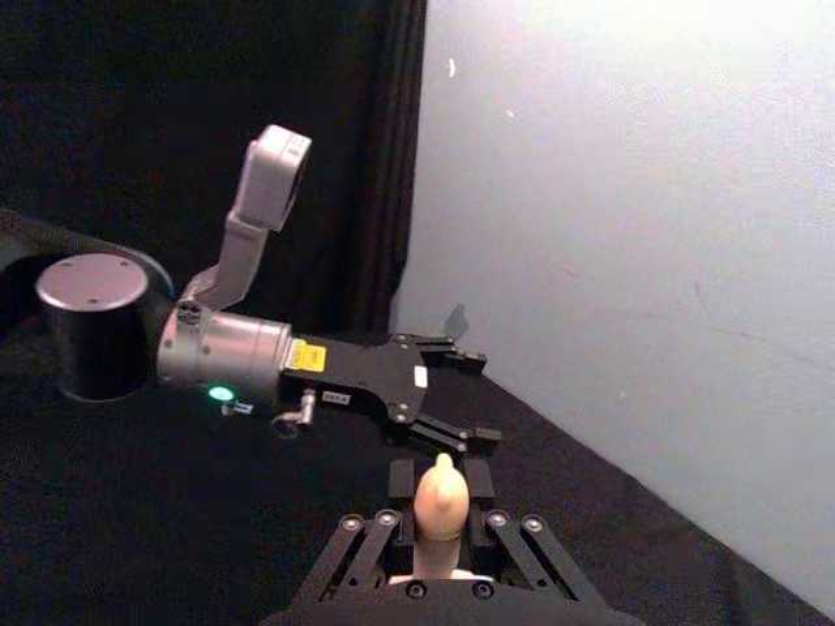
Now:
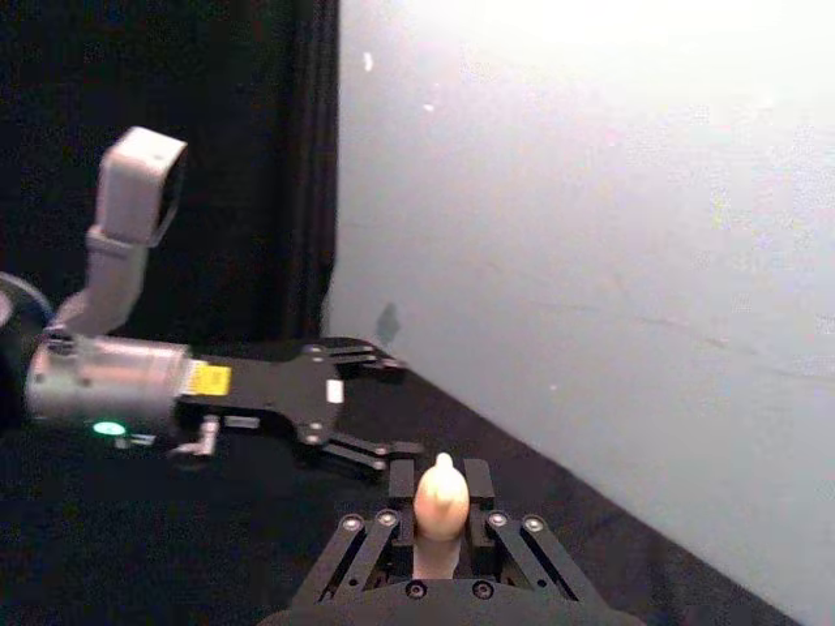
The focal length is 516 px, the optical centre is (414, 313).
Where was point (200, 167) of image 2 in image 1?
hidden
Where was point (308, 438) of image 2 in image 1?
[397, 417]
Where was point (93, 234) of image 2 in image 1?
[230, 217]
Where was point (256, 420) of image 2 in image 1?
[348, 397]
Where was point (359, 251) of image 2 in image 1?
[431, 251]
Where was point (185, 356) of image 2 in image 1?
[288, 334]
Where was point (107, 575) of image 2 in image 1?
[205, 523]
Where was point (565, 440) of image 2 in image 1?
[630, 446]
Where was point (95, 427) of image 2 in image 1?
[210, 391]
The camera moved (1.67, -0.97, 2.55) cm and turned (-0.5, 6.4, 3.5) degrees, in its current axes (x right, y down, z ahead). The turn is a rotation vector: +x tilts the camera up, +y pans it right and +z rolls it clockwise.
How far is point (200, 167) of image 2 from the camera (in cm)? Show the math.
In image 1: hidden, so can't triangulate
Depth by eye ≈ 84.3 cm
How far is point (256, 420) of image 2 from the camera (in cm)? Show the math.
In image 1: (348, 397)
Lens distortion: small
Corrected for the turn = (348, 397) rotated by (0.5, -6.4, -3.5) degrees = (294, 400)
Shift in x = 294 − 256 = 38 px
Pixels from centre = 294 − 414 = -120 px
Depth = (focal length × move right − pixels from centre × move ahead) ÷ shift = (516 × 1.67 − (-120) × 2.55) ÷ 38 = (861.72 − (-306)) ÷ 38 = 1167.72 ÷ 38 = 30.7 cm
